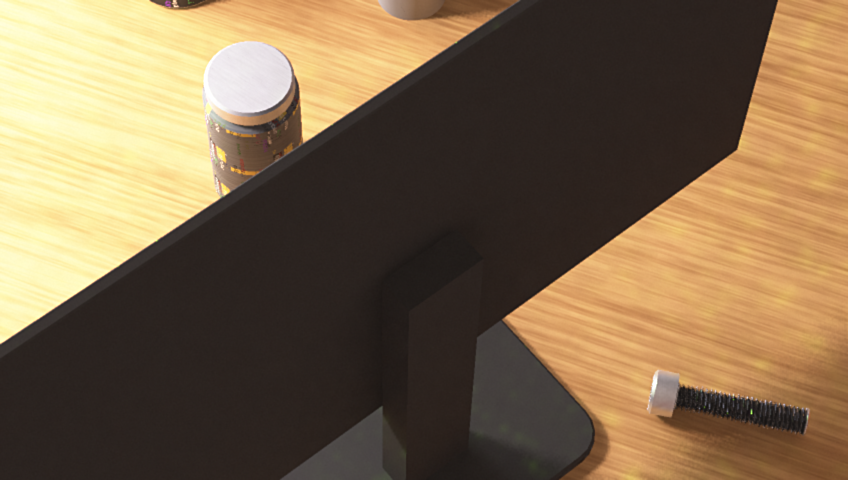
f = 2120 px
Q1. What's the distance from my viewpoint to the bolt @ (x=723, y=405) (meters)?
A1. about 1.46 m

Q2. Please compute the straight-line distance between the jar @ (x=249, y=111) and the bolt @ (x=723, y=405). (in meters)
A2. about 0.38 m

Q3. Distance of the spot at pixel (x=292, y=120) from the lens (meters)?
A3. about 1.47 m

Q4. How far away does the spot at pixel (x=249, y=172) sit from the point where this was shot (meters)?
A4. about 1.50 m

Q5. If I drew a straight line from the spot at pixel (x=216, y=402) to the spot at pixel (x=501, y=3), how long would it be (meters)?
A5. about 0.57 m

Q6. Report the depth value at the jar @ (x=249, y=111). (in meters)
A6. about 1.44 m

Q7. I want to know how far the spot at pixel (x=249, y=172) is from the spot at pixel (x=167, y=322). (in meters)
A7. about 0.43 m

Q8. The spot at pixel (x=216, y=402) and the spot at pixel (x=501, y=3): which is further from the camera?
A8. the spot at pixel (x=501, y=3)

